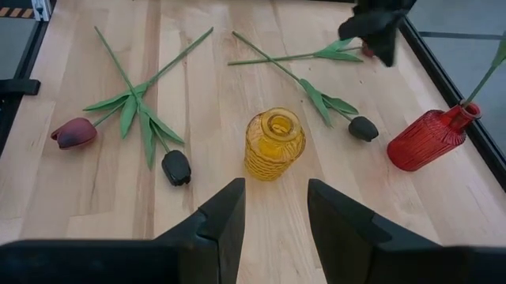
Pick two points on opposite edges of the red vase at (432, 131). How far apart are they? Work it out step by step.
Physical size ≈ 5.8 cm
Edges: (423, 114), (445, 152)
Size in pixels = √((445 − 423)² + (152 − 114)²) = 44 px
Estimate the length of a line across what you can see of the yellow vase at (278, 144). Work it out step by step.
Physical size ≈ 6.8 cm
Edges: (246, 144), (304, 144)
Size in pixels = 304 − 246 = 58 px
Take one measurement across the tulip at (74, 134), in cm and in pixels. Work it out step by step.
Physical size ≈ 3.2 cm
Edges: (68, 122), (79, 145)
Size in pixels = √((79 − 68)² + (145 − 122)²) = 25 px
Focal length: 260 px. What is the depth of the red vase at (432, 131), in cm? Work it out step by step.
Depth = focal length × physical size / size in pixels = 260 × 5.8 / 44 = 34.3 cm
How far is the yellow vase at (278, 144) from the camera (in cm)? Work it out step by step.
Depth = focal length × physical size / size in pixels = 260 × 6.8 / 58 = 30.5 cm
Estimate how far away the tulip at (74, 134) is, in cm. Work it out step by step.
Depth = focal length × physical size / size in pixels = 260 × 3.2 / 25 = 33.3 cm
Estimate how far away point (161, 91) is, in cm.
40.5
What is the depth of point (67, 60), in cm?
40.7
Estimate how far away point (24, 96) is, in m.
0.363
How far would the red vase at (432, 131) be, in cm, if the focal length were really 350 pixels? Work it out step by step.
Depth = focal length × physical size / size in pixels = 350 × 5.8 / 44 = 46.1 cm
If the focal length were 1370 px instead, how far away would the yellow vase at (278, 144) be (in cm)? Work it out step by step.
Depth = focal length × physical size / size in pixels = 1370 × 6.8 / 58 = 160.6 cm
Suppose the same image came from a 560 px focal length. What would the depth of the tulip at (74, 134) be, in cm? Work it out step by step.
Depth = focal length × physical size / size in pixels = 560 × 3.2 / 25 = 71.7 cm
